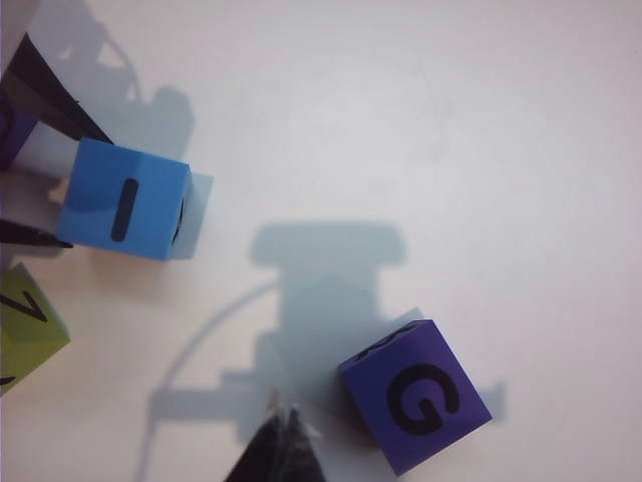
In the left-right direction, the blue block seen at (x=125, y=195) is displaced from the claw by 9.1 centimeters left.
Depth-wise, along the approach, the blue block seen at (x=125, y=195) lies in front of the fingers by 13.6 centimeters.
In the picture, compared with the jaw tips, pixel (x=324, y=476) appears lower.
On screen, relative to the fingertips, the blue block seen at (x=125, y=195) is higher.
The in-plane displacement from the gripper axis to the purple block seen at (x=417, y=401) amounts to 4.9 centimeters right and 8.9 centimeters down.
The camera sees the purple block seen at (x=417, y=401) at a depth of 20.7 centimeters.
